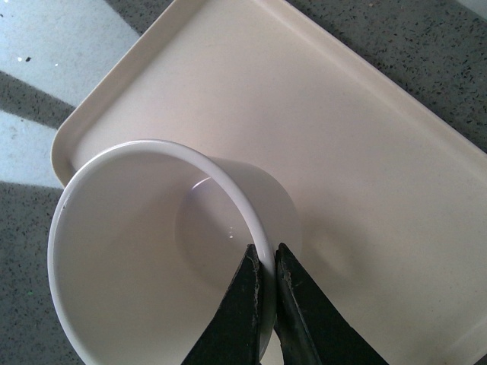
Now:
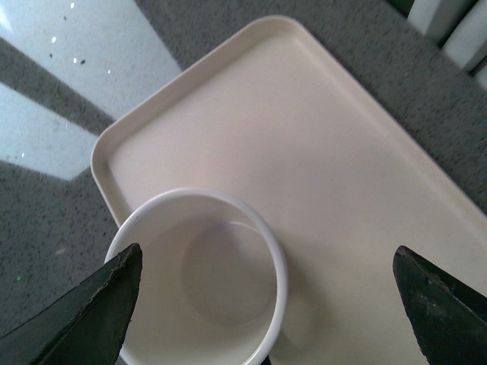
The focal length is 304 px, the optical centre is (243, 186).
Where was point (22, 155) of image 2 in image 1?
out of view
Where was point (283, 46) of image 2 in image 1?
[232, 0]
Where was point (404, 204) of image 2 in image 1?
[387, 150]
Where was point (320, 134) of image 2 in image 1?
[286, 90]
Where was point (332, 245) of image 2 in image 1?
[315, 208]
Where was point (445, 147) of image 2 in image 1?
[425, 79]
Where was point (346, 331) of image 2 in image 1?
[342, 296]
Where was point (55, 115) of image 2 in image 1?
[10, 121]
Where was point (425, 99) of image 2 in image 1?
[396, 29]
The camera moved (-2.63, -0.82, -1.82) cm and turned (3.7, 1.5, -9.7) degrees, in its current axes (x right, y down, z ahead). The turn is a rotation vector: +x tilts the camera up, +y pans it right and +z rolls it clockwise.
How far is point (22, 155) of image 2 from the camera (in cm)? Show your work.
In image 1: out of view, so can't triangulate
Estimated depth ≈ 28.4 cm
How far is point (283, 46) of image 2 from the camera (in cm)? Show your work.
In image 1: (232, 0)
Lens distortion: small
Corrected for the turn = (232, 0) rotated by (-3.7, -1.5, 9.7) degrees = (253, 26)
Shift in x = 253 − 283 = -30 px
Pixels from centre = 253 − 243 = 10 px
Depth = (focal length × move right − pixels from centre × move ahead) ÷ shift = (304 × (-2.63) − 10 × (-1.82)) ÷ (-30) = (-799.52 − (-18.2)) ÷ (-30) = -781.32 ÷ (-30) = 26.0 cm
